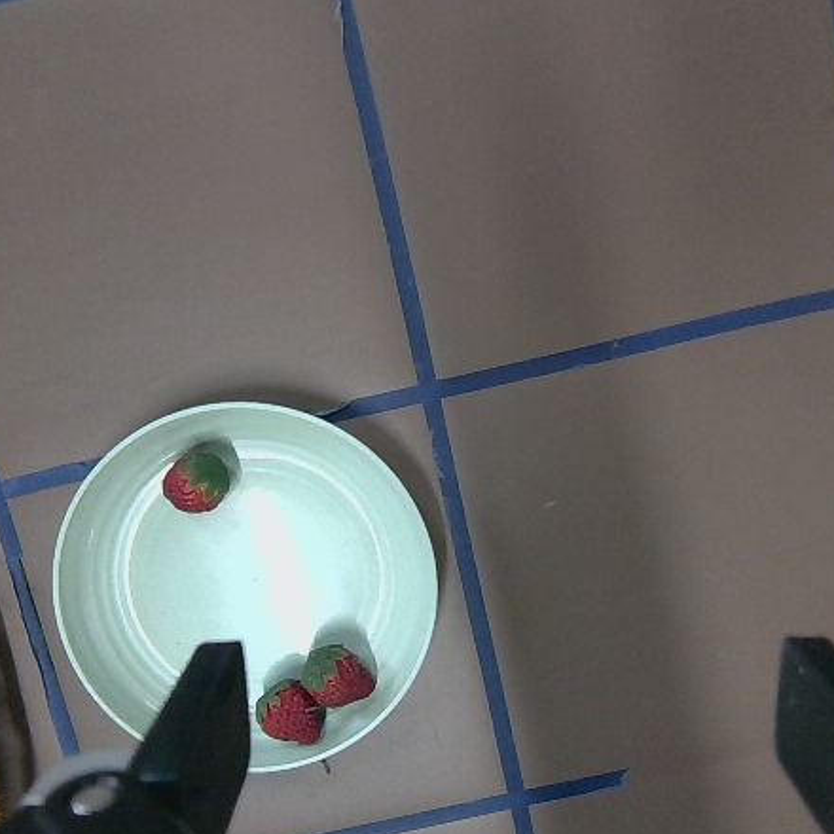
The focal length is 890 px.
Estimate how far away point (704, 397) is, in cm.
46.6
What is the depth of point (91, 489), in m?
0.45
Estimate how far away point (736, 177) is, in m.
0.45
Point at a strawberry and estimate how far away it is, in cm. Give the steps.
Location: (338, 677)
Endpoints: (313, 650), (354, 700)
Size in pixels = √((354 - 313)² + (700 - 650)²) = 65 px
Physical size ≈ 3.3 cm
Depth = focal length · physical size / size in pixels = 890 · 3.3 / 65 = 45.2 cm
